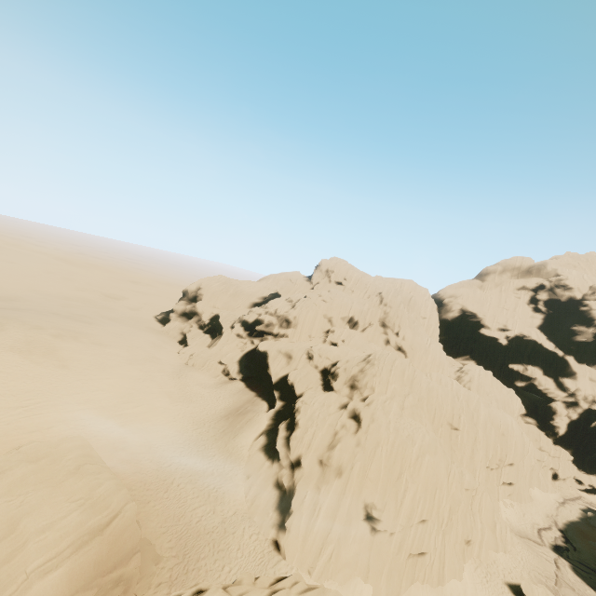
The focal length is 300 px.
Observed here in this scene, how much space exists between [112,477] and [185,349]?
39.5 metres

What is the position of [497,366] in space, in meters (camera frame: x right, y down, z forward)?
(41.48, 14.21, 61.88)

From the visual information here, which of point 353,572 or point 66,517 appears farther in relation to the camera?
point 353,572

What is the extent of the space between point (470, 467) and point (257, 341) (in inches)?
1422

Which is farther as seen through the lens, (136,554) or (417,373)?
(417,373)

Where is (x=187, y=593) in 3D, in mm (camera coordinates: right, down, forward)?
(-3376, 9046, 9117)

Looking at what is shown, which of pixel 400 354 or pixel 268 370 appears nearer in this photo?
pixel 268 370

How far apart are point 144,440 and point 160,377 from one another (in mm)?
14169

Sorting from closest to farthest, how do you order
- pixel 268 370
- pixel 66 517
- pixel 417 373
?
pixel 66 517, pixel 417 373, pixel 268 370

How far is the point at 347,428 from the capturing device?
94.7ft

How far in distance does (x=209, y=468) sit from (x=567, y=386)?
61.7m

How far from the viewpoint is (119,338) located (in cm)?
5038

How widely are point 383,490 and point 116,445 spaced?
912 inches

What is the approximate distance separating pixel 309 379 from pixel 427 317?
38236mm

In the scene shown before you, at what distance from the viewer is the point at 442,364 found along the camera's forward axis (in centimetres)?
5166

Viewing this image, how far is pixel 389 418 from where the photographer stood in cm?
2911

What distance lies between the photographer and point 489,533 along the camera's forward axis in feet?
105

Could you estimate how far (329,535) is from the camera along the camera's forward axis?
2236cm

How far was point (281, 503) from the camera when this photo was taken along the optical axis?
82.6ft

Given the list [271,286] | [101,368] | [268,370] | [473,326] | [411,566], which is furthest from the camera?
[271,286]

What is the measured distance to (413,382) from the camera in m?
39.8

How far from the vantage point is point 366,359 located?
38.4m

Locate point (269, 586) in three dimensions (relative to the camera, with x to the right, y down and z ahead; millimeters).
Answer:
(-1015, 10299, 10648)
